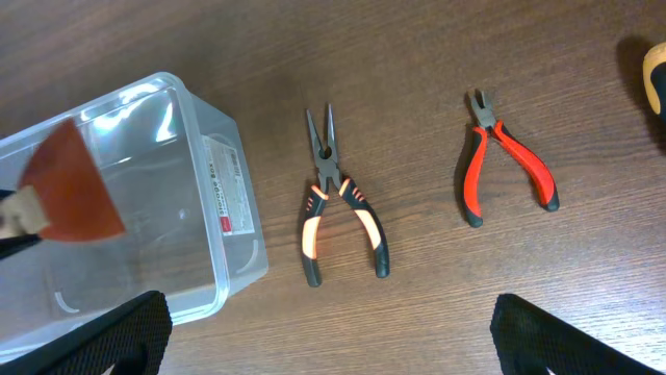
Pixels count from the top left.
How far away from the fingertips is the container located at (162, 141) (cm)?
approximately 33.5 cm
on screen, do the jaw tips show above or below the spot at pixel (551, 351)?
above
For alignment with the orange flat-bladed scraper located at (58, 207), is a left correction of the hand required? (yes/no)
yes
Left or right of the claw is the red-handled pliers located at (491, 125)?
right
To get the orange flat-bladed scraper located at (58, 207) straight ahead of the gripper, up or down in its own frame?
down
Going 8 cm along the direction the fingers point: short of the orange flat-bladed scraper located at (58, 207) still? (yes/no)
yes
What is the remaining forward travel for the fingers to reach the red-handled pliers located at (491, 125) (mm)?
approximately 202 mm
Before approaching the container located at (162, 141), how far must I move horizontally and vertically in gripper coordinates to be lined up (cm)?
left 18.3 cm, down 3.5 cm
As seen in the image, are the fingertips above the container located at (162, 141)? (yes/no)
no
